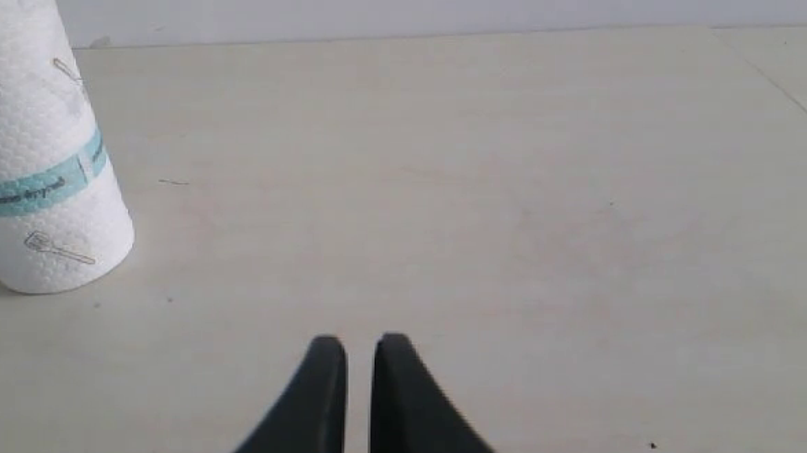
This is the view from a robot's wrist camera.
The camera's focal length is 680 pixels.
fingers to the roll located at (17,148) forward along the approach axis: 22 centimetres.
left/right shift for the roll located at (17,148): 17 centimetres left.
